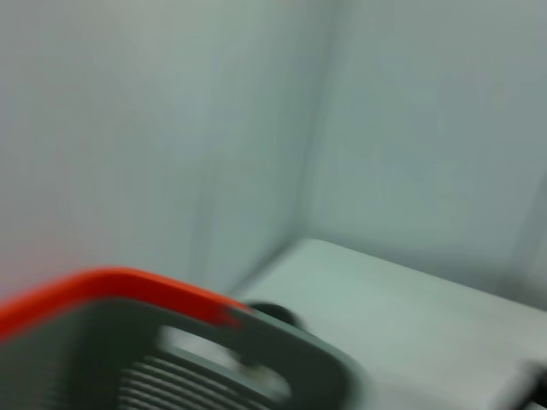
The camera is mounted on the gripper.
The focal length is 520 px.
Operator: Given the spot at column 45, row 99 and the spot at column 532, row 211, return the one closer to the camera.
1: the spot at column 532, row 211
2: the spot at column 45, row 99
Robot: 2
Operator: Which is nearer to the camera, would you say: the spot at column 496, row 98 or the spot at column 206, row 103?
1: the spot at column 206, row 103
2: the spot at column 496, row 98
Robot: 1
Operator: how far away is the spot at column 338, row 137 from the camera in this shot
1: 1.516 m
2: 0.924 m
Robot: 2
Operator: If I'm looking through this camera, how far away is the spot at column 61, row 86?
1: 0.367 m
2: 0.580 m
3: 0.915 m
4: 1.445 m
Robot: 1
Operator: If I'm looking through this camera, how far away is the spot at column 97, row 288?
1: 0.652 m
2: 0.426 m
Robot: 2
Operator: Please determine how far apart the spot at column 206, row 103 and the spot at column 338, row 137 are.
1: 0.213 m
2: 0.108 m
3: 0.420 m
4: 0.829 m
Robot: 3
